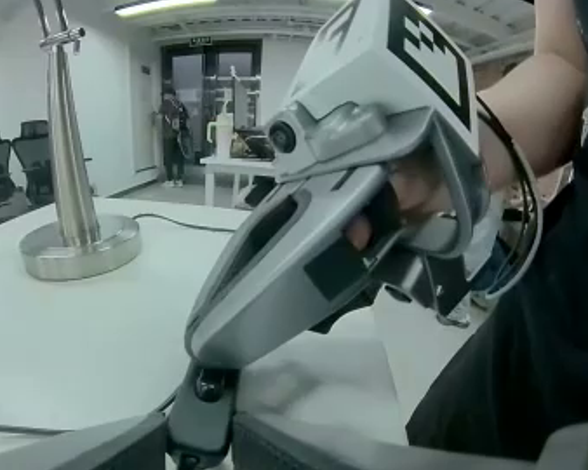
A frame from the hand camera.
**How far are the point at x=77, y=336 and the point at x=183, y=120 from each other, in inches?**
190.5 in

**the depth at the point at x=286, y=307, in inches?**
4.0 in

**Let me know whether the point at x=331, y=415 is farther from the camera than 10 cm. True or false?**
true

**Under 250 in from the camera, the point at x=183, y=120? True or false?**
true

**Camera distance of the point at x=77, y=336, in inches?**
5.5 in

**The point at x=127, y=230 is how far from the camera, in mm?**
285 mm

